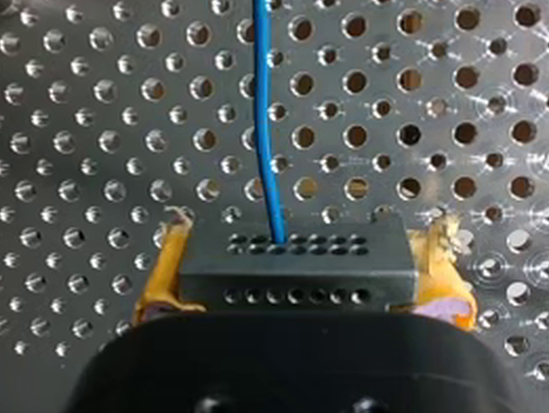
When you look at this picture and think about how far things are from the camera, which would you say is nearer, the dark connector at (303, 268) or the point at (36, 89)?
The dark connector at (303, 268) sits closer.
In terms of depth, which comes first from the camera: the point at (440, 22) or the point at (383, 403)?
Pretty sure it's the point at (383, 403).
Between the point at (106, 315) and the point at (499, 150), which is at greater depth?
The point at (106, 315) is further away.
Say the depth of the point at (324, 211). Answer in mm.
The depth is 246 millimeters.
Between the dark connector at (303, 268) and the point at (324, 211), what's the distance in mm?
About 136 millimeters.
